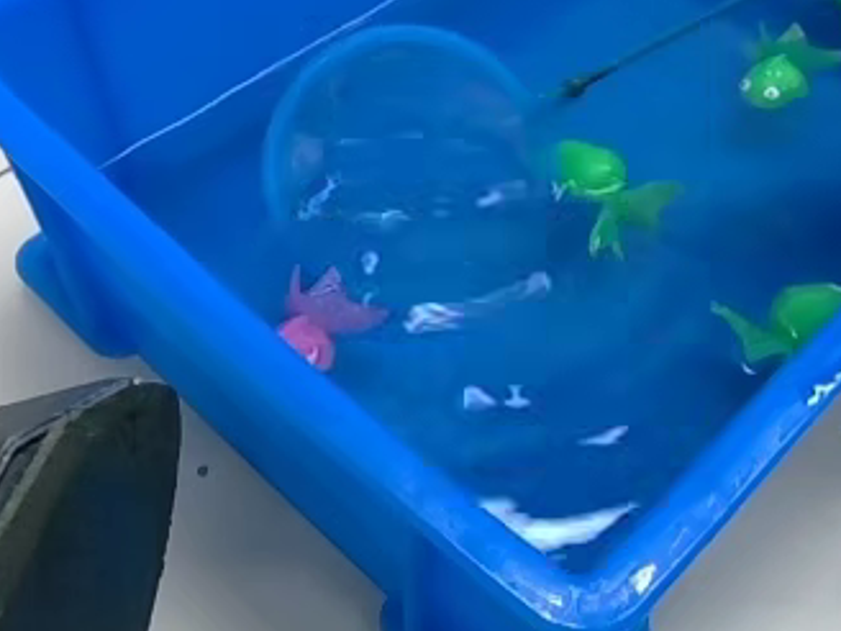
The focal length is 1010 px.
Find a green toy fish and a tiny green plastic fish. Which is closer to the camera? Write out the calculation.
Green toy fish: at (593, 173), depth ≈ 26.2 cm
Tiny green plastic fish: at (785, 57), depth ≈ 29.7 cm
Compare the depths: 26.2 < 29.7
Closer to the camera: green toy fish
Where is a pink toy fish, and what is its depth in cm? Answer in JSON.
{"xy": [319, 314], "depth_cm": 24.1}
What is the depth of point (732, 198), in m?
0.27
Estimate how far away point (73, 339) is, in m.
0.26
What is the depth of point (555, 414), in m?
0.24
